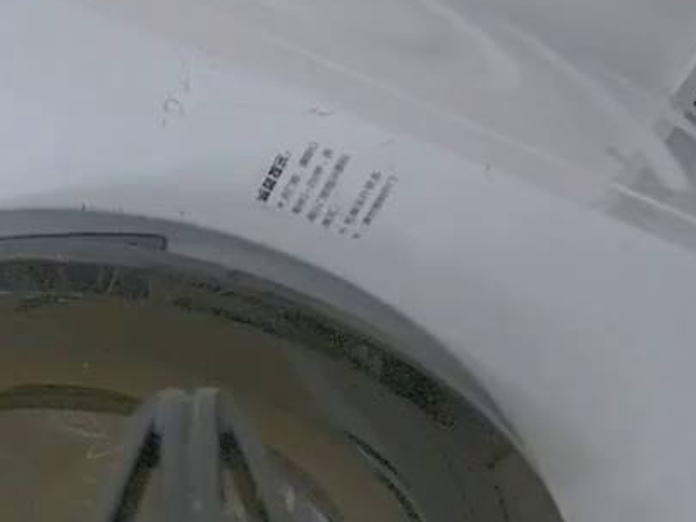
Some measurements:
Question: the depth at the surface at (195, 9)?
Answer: approximately 33.0 cm

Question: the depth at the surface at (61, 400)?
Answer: approximately 34.9 cm

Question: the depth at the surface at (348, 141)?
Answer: approximately 32.1 cm

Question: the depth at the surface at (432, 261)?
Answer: approximately 35.0 cm

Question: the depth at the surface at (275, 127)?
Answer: approximately 31.4 cm

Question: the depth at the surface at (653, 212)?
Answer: approximately 38.0 cm

